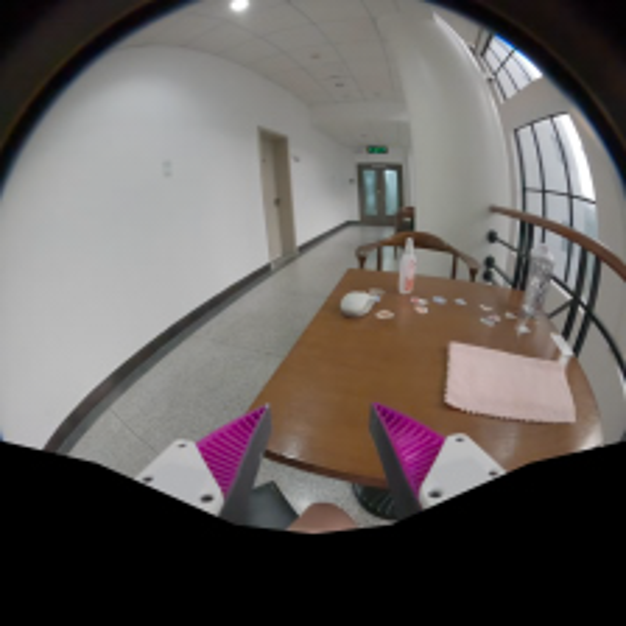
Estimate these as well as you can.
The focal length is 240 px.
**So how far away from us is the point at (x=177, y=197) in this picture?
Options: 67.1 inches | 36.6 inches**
67.1 inches

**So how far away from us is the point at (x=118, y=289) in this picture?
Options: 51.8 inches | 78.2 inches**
51.8 inches

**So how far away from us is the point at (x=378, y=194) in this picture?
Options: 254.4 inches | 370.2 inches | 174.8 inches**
254.4 inches

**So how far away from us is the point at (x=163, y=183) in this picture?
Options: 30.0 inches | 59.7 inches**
59.7 inches

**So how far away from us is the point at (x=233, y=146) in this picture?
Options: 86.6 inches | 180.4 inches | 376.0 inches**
86.6 inches

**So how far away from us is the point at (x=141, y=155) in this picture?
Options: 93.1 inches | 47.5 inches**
47.5 inches

